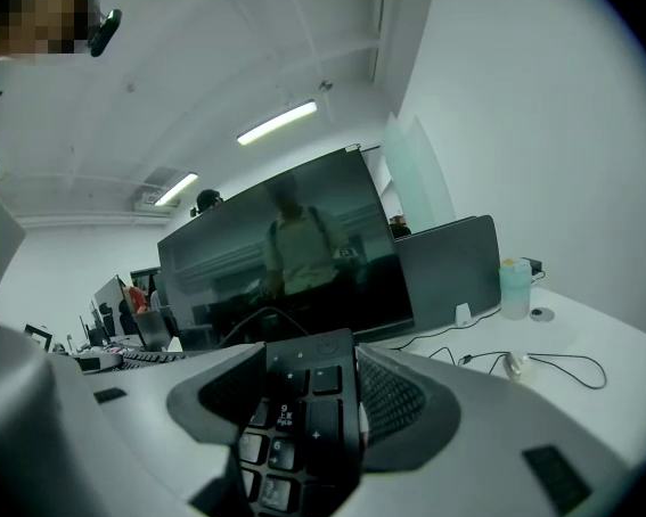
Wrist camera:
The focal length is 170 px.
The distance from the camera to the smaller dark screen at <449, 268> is 35.1 cm.
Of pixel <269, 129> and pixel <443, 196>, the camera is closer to pixel <443, 196>.
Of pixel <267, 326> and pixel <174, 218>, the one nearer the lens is pixel <267, 326>.
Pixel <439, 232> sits 34.8 cm from the camera.
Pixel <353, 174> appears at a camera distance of 29.9 cm.
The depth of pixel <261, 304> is 32.9 cm.
